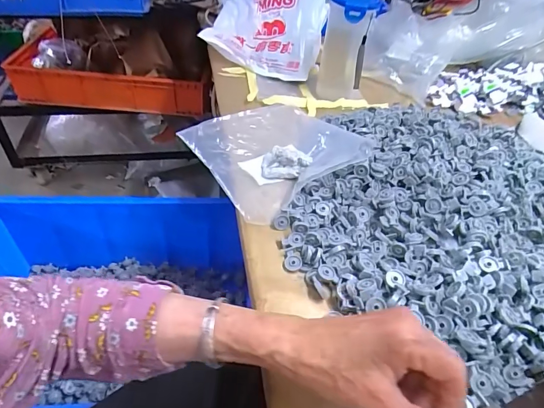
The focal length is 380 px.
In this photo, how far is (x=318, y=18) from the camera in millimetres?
662

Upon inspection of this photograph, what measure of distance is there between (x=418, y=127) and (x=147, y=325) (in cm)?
45.6

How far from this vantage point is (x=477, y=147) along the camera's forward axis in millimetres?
545

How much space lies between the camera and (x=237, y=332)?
0.940 feet

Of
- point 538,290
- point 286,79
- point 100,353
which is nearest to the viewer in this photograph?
point 100,353

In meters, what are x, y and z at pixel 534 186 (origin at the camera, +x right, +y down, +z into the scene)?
(0.348, -0.024, 0.499)

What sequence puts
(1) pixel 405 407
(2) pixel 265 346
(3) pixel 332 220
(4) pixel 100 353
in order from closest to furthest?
(1) pixel 405 407, (2) pixel 265 346, (4) pixel 100 353, (3) pixel 332 220

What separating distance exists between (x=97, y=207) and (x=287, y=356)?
628 millimetres

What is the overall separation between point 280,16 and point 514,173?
0.530m

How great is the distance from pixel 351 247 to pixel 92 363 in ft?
0.937

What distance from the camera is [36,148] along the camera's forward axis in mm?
1474

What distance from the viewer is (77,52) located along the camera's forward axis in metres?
1.270

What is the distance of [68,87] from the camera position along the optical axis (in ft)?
3.828

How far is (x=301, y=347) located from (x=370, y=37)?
0.779 meters

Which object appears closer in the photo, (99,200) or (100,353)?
(100,353)

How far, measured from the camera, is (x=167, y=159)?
56.80 inches

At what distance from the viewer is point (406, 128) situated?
0.555m

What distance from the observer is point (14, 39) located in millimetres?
1619

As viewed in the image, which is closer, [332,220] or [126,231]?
[332,220]

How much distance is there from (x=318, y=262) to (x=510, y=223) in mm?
246

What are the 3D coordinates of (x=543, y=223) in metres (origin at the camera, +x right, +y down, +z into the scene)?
(0.338, 0.025, 0.469)

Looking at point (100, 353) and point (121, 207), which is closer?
point (100, 353)

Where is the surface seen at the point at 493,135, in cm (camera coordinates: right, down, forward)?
(32.9, -10.2, 55.9)
